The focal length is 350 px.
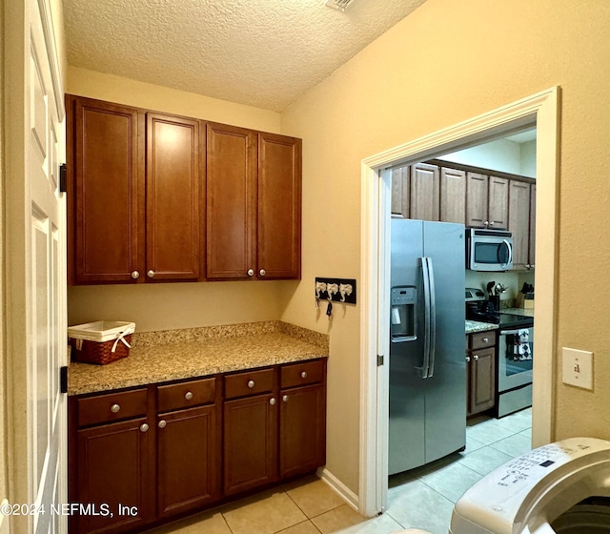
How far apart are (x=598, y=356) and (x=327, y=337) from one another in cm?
154

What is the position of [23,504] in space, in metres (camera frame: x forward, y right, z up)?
(0.59, -0.47, -0.40)

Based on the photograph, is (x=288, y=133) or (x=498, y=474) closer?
(x=498, y=474)

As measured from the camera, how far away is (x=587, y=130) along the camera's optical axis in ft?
3.68

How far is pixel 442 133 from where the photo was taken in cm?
159

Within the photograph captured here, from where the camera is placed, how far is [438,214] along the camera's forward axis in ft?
10.1

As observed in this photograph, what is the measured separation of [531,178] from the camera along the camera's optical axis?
393cm

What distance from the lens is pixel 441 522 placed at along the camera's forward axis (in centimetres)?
203

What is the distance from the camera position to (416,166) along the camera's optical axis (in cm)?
288

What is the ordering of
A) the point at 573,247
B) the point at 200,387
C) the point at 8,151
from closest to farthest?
the point at 8,151
the point at 573,247
the point at 200,387

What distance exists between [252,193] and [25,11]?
1.93 m

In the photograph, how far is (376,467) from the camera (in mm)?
2078

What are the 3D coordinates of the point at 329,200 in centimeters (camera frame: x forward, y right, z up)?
(238, 17, 45)

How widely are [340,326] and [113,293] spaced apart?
1.57 m

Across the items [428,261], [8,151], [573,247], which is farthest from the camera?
[428,261]

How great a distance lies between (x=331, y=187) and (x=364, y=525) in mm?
2066

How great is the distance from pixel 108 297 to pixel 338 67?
2167 mm

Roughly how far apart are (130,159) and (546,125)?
2.11 meters

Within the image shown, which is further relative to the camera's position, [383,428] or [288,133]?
[288,133]

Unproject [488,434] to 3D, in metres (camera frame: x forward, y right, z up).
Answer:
(3.09, 1.63, -1.48)

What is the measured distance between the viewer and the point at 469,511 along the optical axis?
79 cm

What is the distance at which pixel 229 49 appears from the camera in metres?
2.05

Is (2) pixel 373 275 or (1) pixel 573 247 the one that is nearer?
(1) pixel 573 247
